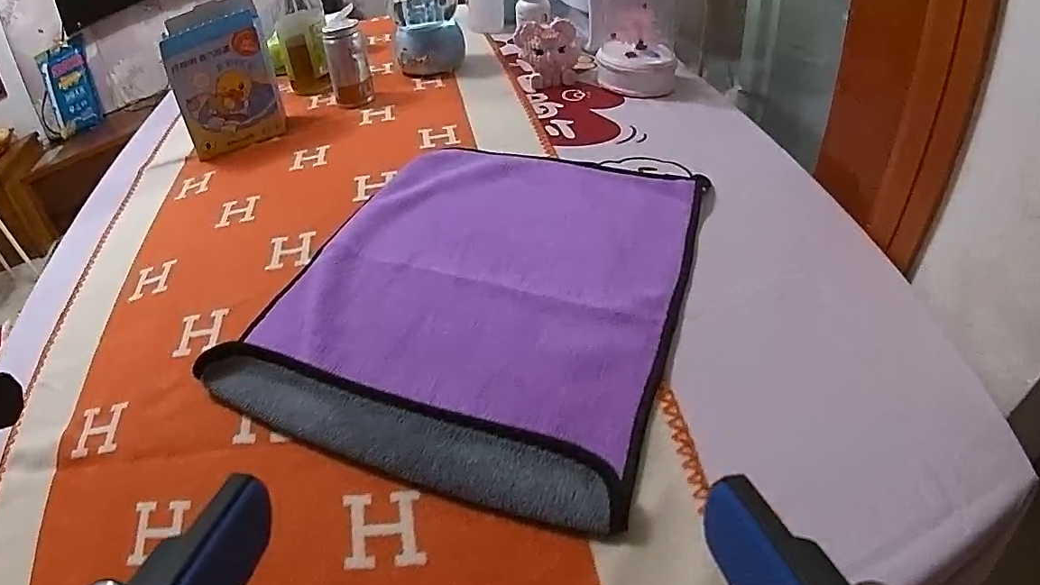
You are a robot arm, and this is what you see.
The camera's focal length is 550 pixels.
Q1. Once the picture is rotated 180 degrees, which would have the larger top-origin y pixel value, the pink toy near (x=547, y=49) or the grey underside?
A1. The pink toy.

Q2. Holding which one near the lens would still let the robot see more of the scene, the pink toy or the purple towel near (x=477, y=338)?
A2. The pink toy.

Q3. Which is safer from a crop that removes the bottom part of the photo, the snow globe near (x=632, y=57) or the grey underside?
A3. The snow globe.

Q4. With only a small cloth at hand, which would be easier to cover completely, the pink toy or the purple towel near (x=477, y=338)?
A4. The pink toy.

